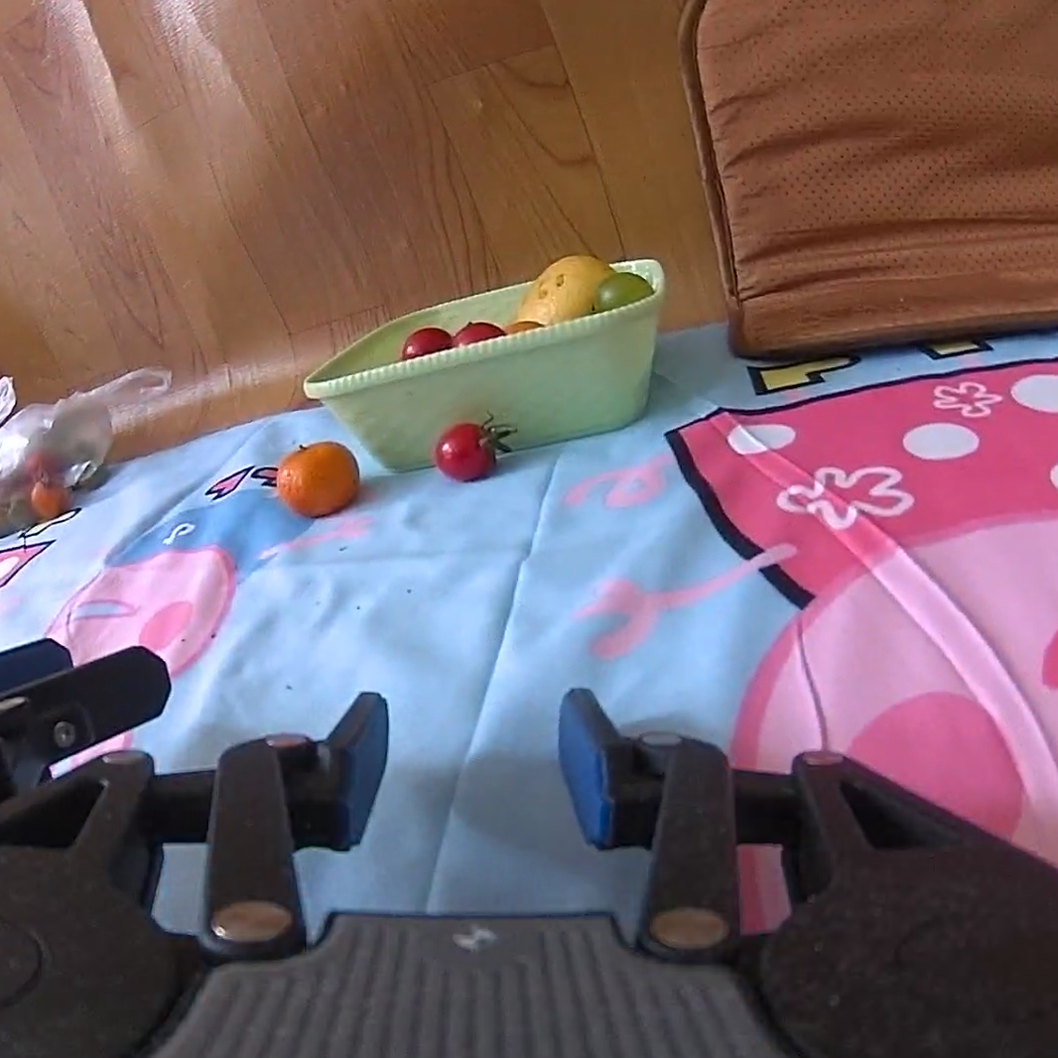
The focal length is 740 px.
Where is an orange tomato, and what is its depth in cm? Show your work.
Position in the image: (319, 477)
Edges: (277, 491), (357, 469)
Size in pixels = √((357 - 277)² + (491 - 469)²) = 83 px
True size ≈ 3.7 cm
Distance = focal length × true size / size in pixels = 740 × 3.7 / 83 = 33.0 cm
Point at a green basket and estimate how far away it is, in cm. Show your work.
Position in the image: (567, 379)
Edges: (331, 410), (655, 336)
Size in pixels = √((655 - 331)² + (410 - 336)²) = 332 px
True size ≈ 14.7 cm
Distance = focal length × true size / size in pixels = 740 × 14.7 / 332 = 32.8 cm
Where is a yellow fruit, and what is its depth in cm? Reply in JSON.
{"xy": [562, 294], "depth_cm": 37.3}
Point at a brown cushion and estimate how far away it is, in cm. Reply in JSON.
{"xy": [936, 142], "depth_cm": 34.9}
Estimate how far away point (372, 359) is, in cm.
41.0
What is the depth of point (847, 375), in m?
0.29
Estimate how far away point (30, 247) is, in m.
0.56
